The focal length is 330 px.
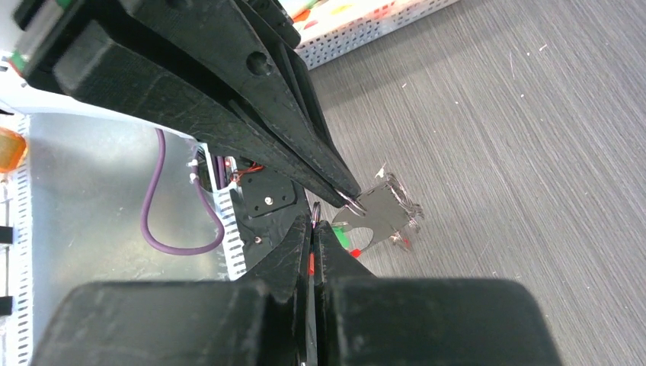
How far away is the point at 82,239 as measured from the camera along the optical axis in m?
0.51

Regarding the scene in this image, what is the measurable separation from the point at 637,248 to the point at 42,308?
0.77 meters

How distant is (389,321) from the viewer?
0.03 meters

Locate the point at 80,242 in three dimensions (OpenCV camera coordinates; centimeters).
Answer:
(-37.1, 8.5, 50.7)

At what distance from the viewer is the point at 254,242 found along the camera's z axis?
42.7 centimetres

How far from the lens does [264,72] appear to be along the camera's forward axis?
0.369ft

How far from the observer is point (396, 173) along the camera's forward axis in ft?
1.33

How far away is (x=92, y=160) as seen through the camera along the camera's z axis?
0.54 metres

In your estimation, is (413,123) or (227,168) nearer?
(413,123)

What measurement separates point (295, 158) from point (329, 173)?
1.8cm

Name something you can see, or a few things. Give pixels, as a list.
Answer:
- thin flat metal key (382,214)

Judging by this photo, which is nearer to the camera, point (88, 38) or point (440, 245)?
point (88, 38)

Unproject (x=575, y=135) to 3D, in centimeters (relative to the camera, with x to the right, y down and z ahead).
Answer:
(28.5, -5.7, 36.2)

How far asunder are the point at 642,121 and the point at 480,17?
0.21m

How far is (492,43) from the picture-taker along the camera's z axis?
1.349 ft

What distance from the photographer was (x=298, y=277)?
0.08m

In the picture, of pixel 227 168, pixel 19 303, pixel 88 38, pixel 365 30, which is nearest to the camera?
pixel 88 38

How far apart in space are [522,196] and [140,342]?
411mm
